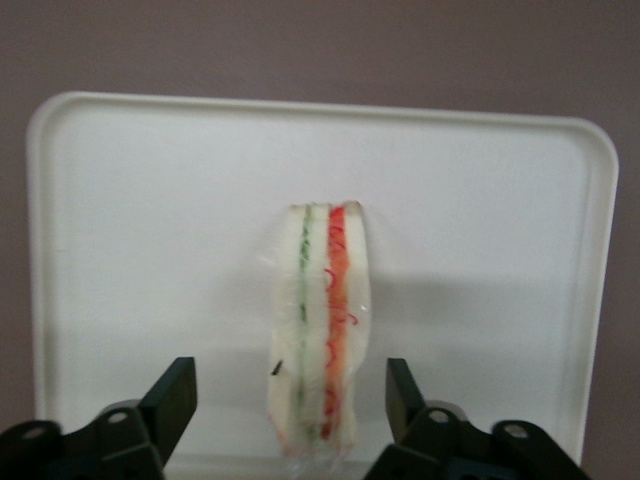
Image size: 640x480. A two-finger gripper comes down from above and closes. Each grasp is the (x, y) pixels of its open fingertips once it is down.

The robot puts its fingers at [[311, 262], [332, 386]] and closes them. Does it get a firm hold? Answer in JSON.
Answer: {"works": false, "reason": "too_narrow"}

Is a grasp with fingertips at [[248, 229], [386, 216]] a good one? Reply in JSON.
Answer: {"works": false, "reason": "slips"}

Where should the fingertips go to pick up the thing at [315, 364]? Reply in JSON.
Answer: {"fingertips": [[257, 321], [386, 329]]}

